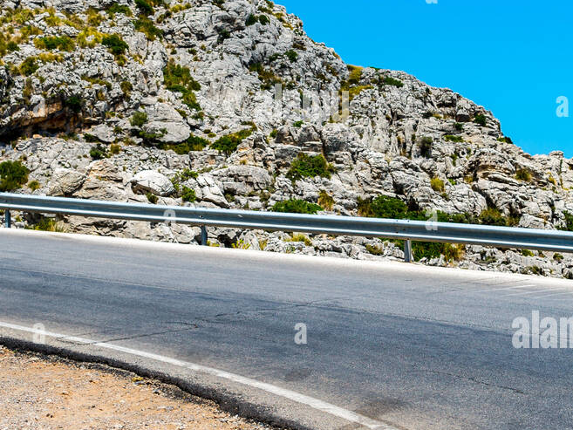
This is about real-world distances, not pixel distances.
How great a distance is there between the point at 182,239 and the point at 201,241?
23.8ft

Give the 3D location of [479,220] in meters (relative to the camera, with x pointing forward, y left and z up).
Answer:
(27.58, -6.96, -0.18)

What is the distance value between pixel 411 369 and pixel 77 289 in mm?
5698

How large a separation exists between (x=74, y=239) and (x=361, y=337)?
34.8 ft

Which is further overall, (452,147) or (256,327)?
(452,147)

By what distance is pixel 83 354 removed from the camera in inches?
286

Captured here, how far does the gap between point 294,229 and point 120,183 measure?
1323cm

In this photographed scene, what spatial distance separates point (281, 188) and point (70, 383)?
23.7 meters

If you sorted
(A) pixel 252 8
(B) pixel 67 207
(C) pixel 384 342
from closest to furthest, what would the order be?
1. (C) pixel 384 342
2. (B) pixel 67 207
3. (A) pixel 252 8

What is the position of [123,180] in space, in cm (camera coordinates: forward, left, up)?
(2746, 583, 123)

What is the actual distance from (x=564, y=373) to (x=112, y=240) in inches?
482

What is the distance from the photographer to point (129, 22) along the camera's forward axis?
41.7 meters

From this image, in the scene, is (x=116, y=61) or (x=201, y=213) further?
(x=116, y=61)

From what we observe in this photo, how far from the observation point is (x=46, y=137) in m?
35.4

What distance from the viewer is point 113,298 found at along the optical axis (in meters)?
10.1

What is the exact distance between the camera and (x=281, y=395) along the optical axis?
5.96m

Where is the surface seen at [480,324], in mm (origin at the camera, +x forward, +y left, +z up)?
(8446, -2128, -1194)

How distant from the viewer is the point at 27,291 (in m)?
10.5

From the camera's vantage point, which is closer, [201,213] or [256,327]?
[256,327]

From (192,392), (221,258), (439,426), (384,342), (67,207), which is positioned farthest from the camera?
(67,207)

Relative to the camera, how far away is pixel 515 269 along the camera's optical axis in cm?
2110

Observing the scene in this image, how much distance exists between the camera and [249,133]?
3553 centimetres

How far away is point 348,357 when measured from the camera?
7.09 metres
